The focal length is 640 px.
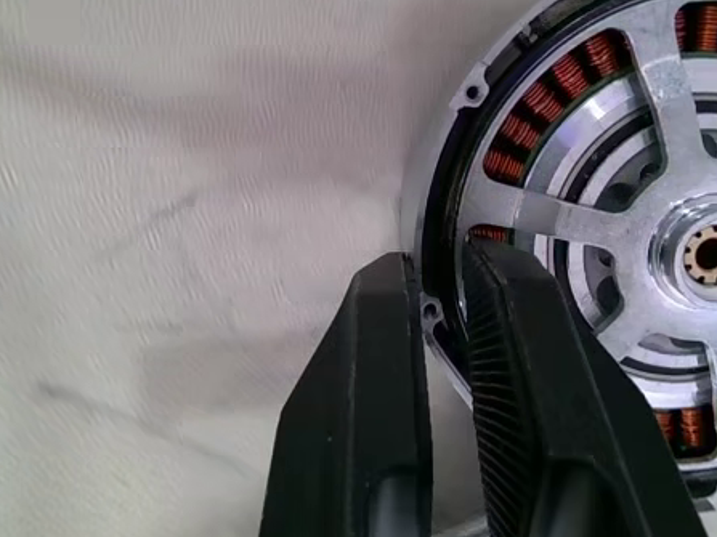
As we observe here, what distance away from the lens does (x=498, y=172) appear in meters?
0.110

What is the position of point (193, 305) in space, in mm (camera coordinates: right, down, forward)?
(-30, 7, 116)

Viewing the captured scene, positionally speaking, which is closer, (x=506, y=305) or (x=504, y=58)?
(x=506, y=305)

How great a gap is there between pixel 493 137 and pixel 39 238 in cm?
7.9

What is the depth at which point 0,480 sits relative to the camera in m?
0.112

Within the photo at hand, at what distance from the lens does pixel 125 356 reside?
11.4cm

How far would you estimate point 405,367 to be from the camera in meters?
0.068

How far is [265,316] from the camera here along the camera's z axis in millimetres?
119

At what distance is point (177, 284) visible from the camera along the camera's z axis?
11.5cm

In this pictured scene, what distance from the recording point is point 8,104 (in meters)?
0.103

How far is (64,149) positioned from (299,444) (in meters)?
0.071

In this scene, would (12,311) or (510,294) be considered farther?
(12,311)

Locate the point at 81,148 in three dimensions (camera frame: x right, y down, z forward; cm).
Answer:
(-4.7, -2.0, 10.7)

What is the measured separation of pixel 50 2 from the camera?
0.101 meters

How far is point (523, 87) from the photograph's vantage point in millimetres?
104

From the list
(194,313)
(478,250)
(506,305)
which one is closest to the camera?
(506,305)

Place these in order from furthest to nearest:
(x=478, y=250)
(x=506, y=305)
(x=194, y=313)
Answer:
(x=194, y=313)
(x=478, y=250)
(x=506, y=305)

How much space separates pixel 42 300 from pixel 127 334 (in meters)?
0.015

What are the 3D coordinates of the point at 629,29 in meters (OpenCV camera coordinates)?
(0.044, -0.039, 0.100)

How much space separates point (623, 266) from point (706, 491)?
0.042 metres

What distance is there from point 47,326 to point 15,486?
0.093 feet

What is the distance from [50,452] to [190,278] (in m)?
0.038
